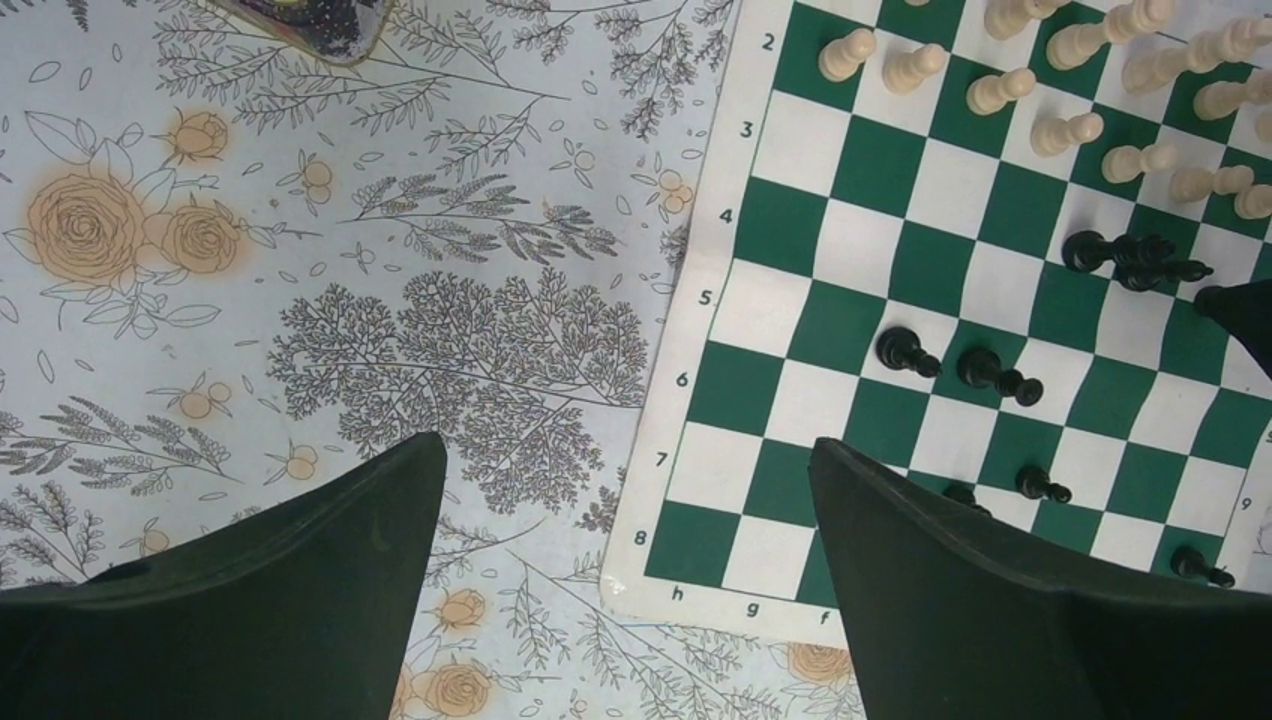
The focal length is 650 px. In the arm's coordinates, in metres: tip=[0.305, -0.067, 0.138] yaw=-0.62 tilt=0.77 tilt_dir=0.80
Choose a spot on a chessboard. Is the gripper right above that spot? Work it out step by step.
Chessboard: pixel (885, 210)
Where the gripper would land: (590, 375)
Error right in the picture ≈ 0.131 m
Error up in the picture ≈ 0.073 m
Picture right, in the arm's axes = (cos(yaw), sin(yaw)) = (cos(-0.62), sin(-0.62)) = (0.814, -0.581)
Picture up, in the arm's axes = (-sin(yaw), cos(yaw)) = (0.581, 0.814)
Move = error right × picture right + error up × picture up = 0.131 × (0.814, -0.581) + 0.073 × (0.581, 0.814) = (0.149, -0.017) m
New position = tip + move = (0.305, -0.067) + (0.149, -0.017) = (0.454, -0.084) m
Distance to move = √(0.149² + (-0.017)²) = 0.150 m
Lined up (within 0.02 m)? 0.150 ≥ 0.02, so no
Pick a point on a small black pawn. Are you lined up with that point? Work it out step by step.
Small black pawn: pixel (1185, 558)
Where the gripper would land: (590, 375)
Error right in the picture ≈ 0.303 m
Error up in the picture ≈ -0.099 m
Picture right, in the arm's axes = (cos(yaw), sin(yaw)) = (cos(-0.62), sin(-0.62)) = (0.814, -0.581)
Picture up, in the arm's axes = (-sin(yaw), cos(yaw)) = (0.581, 0.814)
Move = error right × picture right + error up × picture up = 0.303 × (0.814, -0.581) + (-0.099) × (0.581, 0.814) = (0.189, -0.257) m
New position = tip + move = (0.305, -0.067) + (0.189, -0.257) = (0.494, -0.324) m
Distance to move = √(0.189² + (-0.257)²) = 0.319 m
Lined up (within 0.02 m)? 0.319 ≥ 0.02, so no
